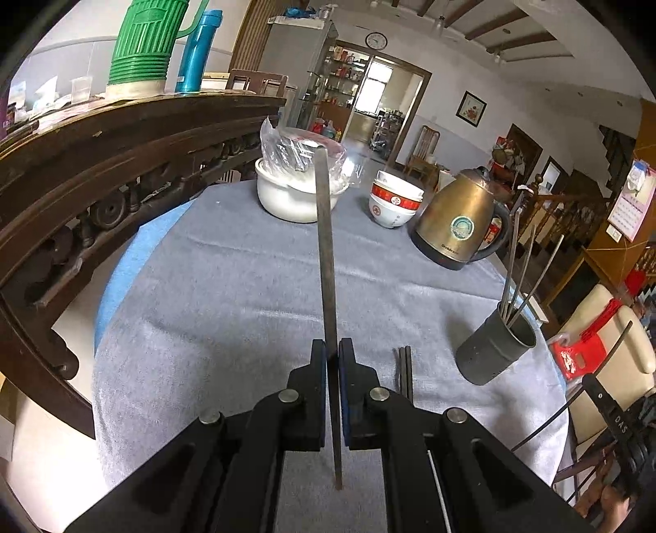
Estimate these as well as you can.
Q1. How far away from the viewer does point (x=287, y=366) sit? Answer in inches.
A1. 9.6 in

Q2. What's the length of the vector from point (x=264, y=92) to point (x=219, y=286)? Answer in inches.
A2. 56.2 in

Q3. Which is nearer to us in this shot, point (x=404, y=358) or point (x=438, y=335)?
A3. point (x=404, y=358)

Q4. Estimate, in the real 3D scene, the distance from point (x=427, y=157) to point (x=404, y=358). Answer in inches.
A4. 177.7 in

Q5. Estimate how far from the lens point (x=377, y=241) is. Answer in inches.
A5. 19.6 in

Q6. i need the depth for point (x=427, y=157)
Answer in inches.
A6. 150.2 in

